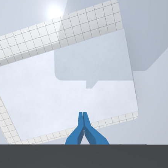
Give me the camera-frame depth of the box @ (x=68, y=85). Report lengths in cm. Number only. 17.4
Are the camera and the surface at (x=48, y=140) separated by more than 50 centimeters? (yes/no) no
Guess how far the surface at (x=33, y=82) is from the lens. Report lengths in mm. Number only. 168
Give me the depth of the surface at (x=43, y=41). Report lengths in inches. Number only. 6.9
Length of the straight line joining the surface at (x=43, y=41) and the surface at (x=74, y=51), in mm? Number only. 58
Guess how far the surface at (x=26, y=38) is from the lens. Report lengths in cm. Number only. 17.0
